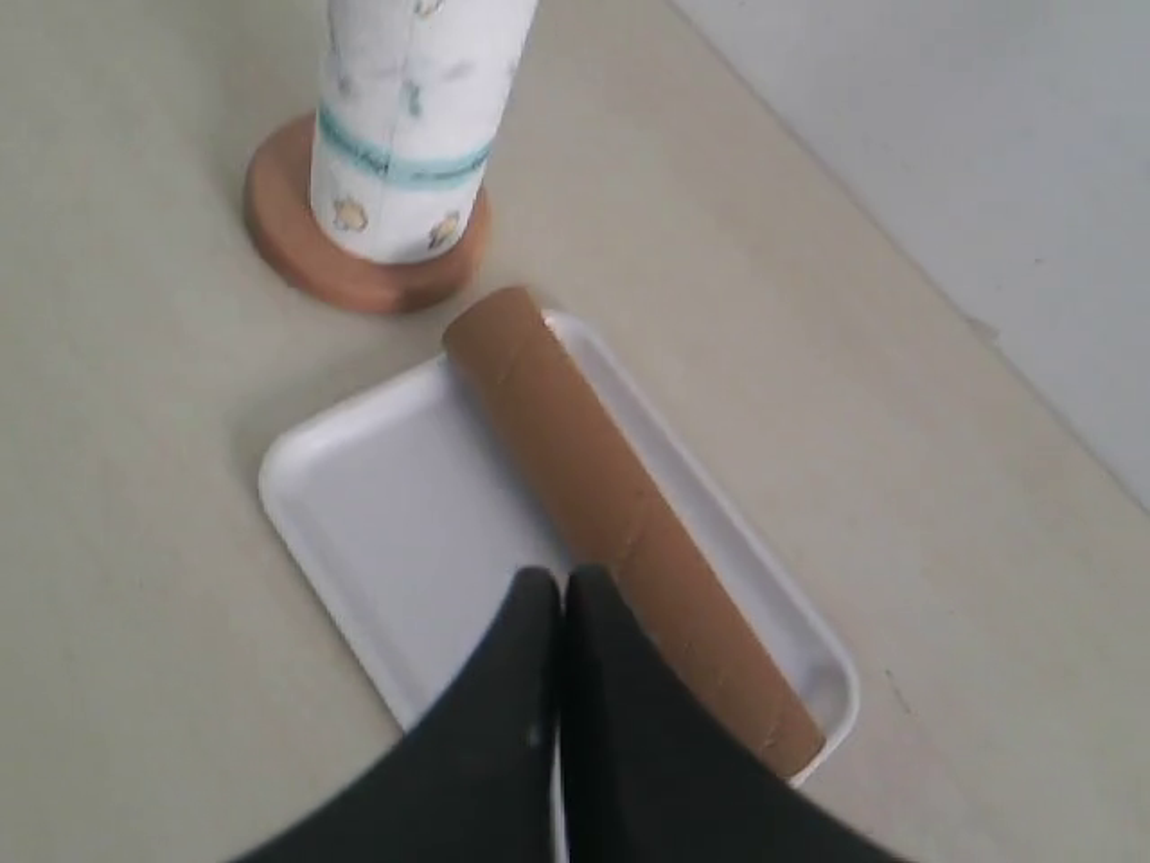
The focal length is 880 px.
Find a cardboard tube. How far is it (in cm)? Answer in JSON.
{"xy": [601, 498], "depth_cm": 39.7}
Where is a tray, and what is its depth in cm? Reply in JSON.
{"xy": [398, 502], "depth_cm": 41.9}
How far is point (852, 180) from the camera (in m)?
0.62
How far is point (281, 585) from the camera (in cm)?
38.6
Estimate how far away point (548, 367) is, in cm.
41.2
